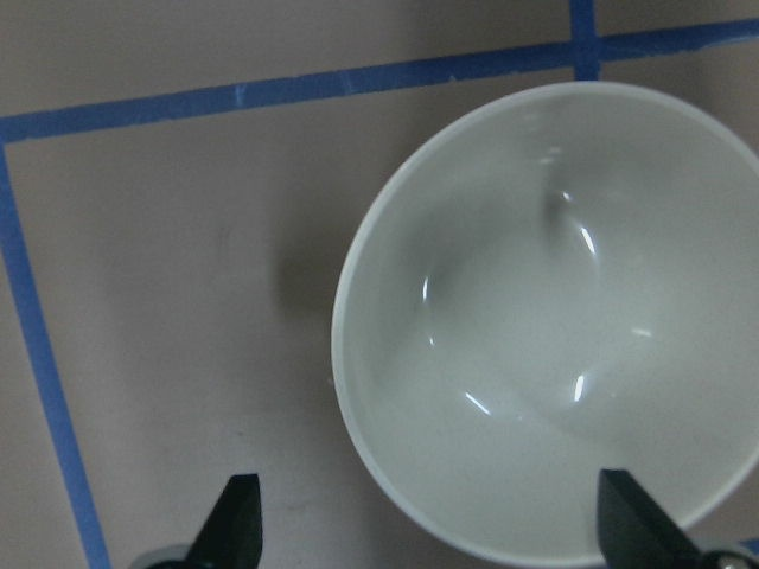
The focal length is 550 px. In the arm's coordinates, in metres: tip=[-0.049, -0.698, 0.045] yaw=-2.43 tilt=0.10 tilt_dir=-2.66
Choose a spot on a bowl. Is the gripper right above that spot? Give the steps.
Bowl: at (547, 317)
Where the gripper would land: (403, 419)
Gap right in the image ≈ 0.056 m
Gap up in the image ≈ 0.037 m
Image right, in the arm's axes = (cos(yaw), sin(yaw)) = (cos(-2.43), sin(-2.43)) = (-0.757, -0.653)
Image up, in the arm's axes = (-sin(yaw), cos(yaw)) = (0.653, -0.757)
Move = gap right × image right + gap up × image up = 0.056 × (-0.757, -0.653) + 0.037 × (0.653, -0.757) = (-0.018, -0.065) m
Goal = tip + move = (-0.049, -0.698) + (-0.018, -0.065) = (-0.067, -0.763) m
Distance to move = √((-0.018)² + (-0.065)²) = 0.067 m
Lined up (within 0.02 m)? 0.067 ≥ 0.02, so no
